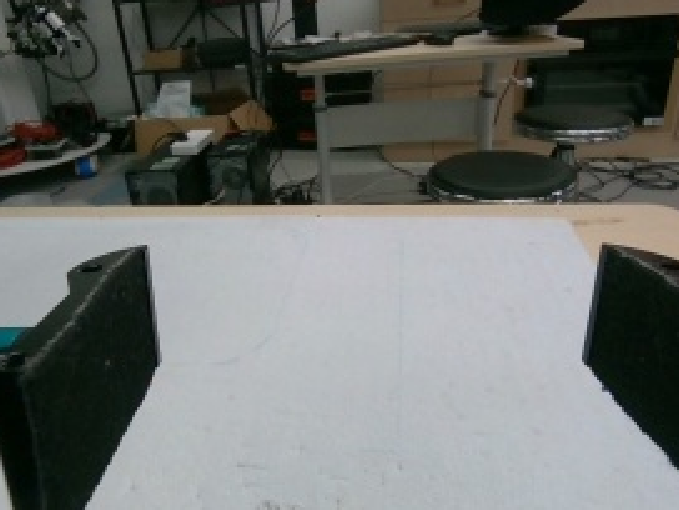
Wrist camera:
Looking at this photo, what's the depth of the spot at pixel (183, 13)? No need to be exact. 11 feet
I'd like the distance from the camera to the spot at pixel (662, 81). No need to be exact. 8 feet
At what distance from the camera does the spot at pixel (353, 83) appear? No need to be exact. 9 feet
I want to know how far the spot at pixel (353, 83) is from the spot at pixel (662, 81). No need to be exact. 5 feet
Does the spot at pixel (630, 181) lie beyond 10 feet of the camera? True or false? false
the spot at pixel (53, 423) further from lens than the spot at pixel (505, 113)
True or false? false
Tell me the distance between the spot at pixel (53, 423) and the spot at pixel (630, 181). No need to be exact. 9 feet
